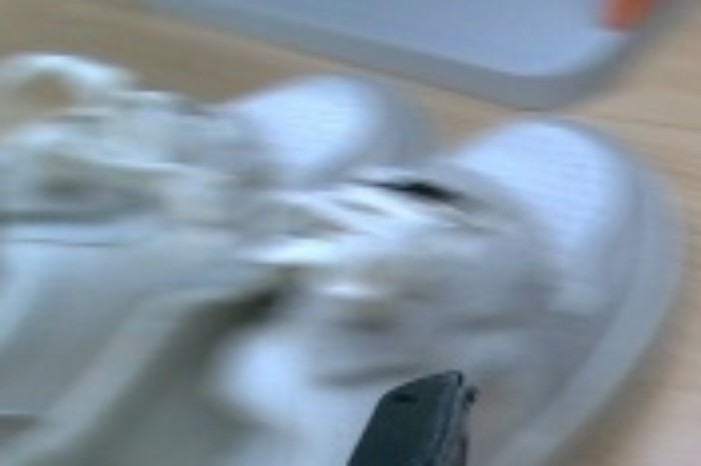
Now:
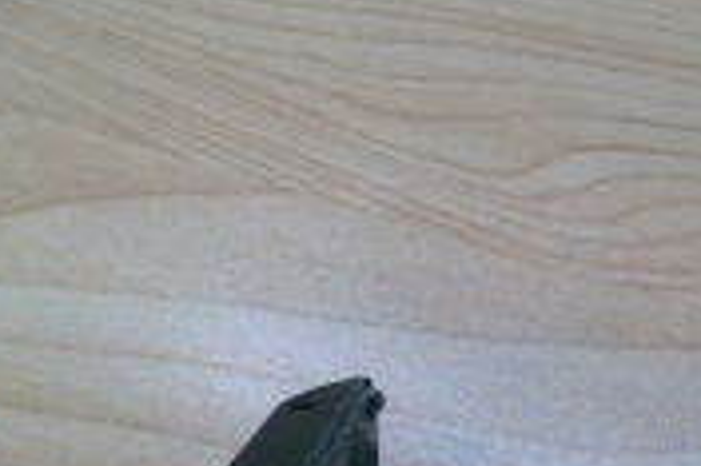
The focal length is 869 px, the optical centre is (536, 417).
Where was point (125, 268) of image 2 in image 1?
out of view
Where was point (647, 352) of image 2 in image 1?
out of view
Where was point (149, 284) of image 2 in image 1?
out of view
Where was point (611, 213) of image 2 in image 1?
out of view
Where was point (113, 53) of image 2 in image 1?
out of view
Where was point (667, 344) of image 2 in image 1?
out of view
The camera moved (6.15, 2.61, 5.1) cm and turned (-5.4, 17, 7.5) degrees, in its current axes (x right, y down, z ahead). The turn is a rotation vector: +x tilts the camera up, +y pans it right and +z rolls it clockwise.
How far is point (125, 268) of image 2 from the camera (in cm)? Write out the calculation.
In image 1: out of view, so can't triangulate
Depth by eye ~ 12.9 cm
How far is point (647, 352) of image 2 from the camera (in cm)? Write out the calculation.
In image 1: out of view, so can't triangulate
Depth by eye ~ 12.3 cm
